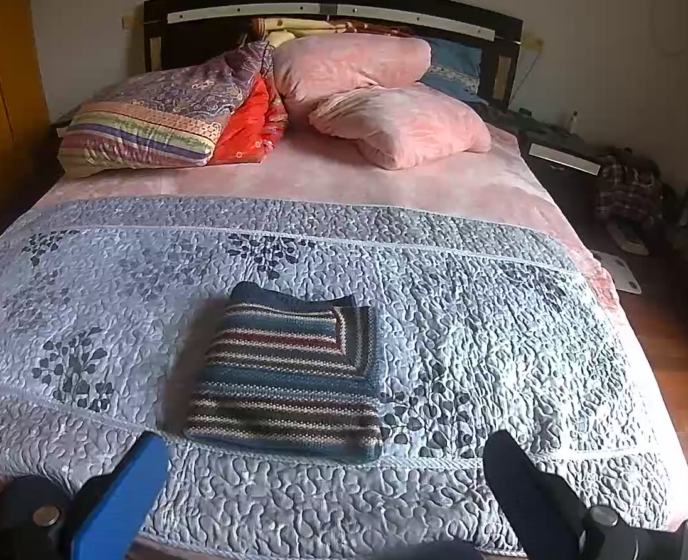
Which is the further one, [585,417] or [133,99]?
[133,99]

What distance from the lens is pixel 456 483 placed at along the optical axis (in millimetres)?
446

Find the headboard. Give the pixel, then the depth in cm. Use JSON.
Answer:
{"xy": [331, 5], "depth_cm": 153.5}

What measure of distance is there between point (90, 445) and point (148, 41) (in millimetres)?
2054

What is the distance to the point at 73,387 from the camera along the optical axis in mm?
492

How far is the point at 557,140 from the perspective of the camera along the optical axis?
1688 millimetres

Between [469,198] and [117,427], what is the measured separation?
0.997 m

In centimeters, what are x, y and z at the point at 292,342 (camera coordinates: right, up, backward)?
(-7.3, -8.8, -53.7)

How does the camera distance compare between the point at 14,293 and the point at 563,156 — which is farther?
the point at 563,156

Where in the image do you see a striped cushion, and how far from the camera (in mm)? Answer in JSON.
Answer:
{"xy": [149, 125], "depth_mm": 905}

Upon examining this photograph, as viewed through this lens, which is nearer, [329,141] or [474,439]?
[474,439]

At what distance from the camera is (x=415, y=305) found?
691mm

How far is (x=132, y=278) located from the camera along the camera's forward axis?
0.686m

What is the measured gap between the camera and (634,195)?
178.7 centimetres

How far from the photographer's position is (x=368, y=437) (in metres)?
0.436

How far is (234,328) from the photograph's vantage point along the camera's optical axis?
1.778 ft

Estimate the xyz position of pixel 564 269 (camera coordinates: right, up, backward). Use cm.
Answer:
(54.4, 4.1, -84.7)

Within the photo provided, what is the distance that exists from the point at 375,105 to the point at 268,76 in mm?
352

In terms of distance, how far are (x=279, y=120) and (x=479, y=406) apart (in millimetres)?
1047
